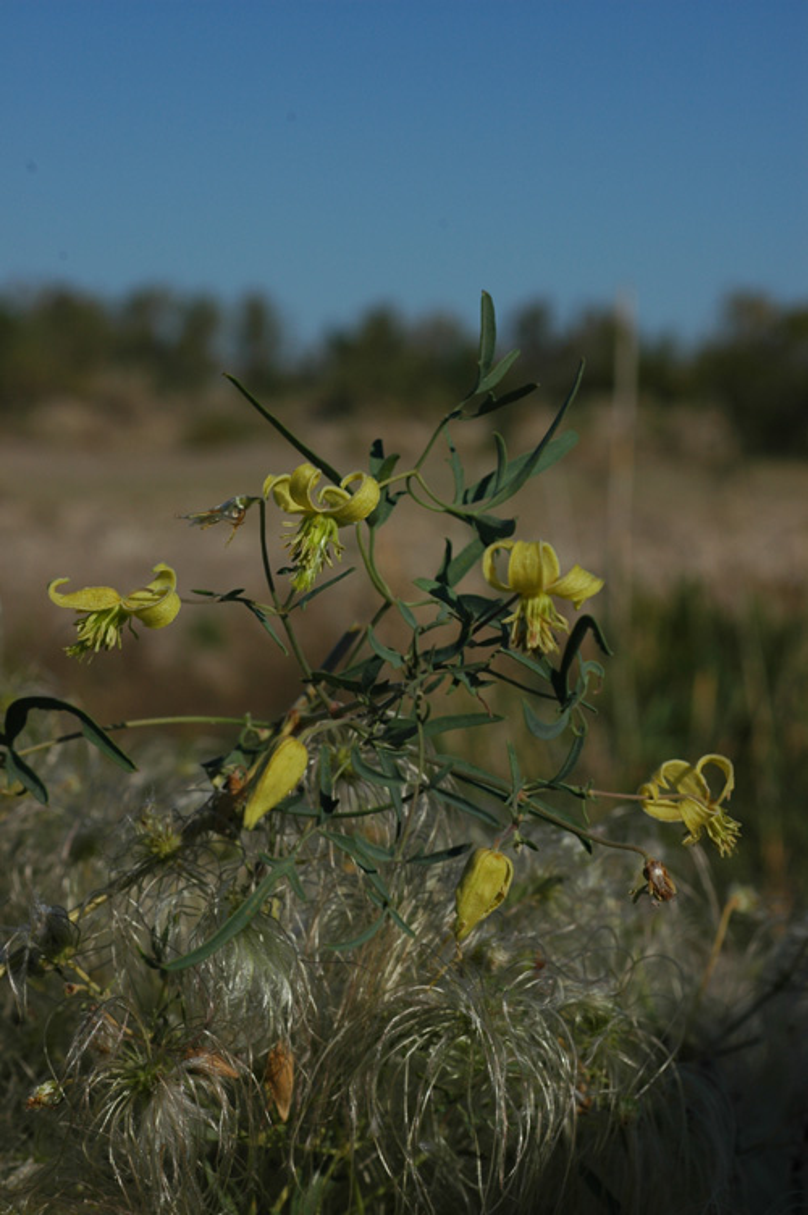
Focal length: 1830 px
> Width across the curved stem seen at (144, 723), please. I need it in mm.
2 mm
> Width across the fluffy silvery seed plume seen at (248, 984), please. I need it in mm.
45 mm
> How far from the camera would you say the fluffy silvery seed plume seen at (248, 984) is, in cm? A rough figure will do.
52 cm
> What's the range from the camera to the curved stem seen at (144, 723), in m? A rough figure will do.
0.50 m
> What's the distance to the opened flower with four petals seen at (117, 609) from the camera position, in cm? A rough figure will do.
49 cm
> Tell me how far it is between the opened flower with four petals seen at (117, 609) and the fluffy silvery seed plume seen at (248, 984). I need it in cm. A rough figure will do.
12 cm
